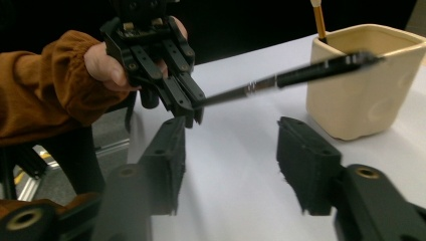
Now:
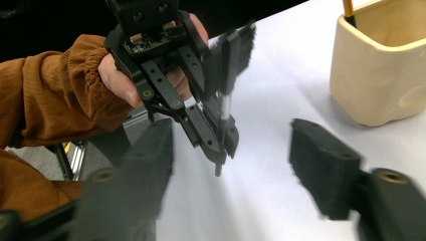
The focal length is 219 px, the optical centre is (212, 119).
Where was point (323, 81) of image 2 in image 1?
[299, 103]
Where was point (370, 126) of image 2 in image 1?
[344, 139]
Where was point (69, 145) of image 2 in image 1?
[22, 175]
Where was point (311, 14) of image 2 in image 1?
[287, 53]
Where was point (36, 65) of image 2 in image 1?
[10, 60]
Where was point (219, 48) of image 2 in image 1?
moved
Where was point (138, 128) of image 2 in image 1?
[107, 160]
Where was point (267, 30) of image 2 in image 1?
[248, 62]
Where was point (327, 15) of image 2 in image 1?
[300, 54]
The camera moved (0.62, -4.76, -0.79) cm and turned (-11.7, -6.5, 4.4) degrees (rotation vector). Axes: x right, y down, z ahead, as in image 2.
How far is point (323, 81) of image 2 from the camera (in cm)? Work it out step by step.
Same point in image 1: (299, 103)
Lens distortion: small
Corrected for the turn = (299, 103) rotated by (11.7, 6.5, -4.4) degrees = (330, 46)
Shift in y = 46 - 81 = -35 px
Pixels from centre = 46 - 119 = -73 px
Depth = (focal length · move down - pixels from centre · move ahead) / shift = (219 · (-4.76) - (-73) · (-0.79)) / (-35) = (-1042.44 - 57.67) / (-35) = -1100.11 / (-35) = 31.4 cm
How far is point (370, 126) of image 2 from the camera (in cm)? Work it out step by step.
Same point in image 1: (344, 139)
Lens distortion: small
Corrected for the turn = (344, 139) rotated by (11.7, 6.5, -4.4) degrees = (381, 82)
Shift in y = 82 - 126 = -44 px
Pixels from centre = 82 - 119 = -37 px
Depth = (focal length · move down - pixels from centre · move ahead) / shift = (219 · (-4.76) - (-37) · (-0.79)) / (-44) = (-1042.44 - 29.23) / (-44) = -1071.67 / (-44) = 24.4 cm
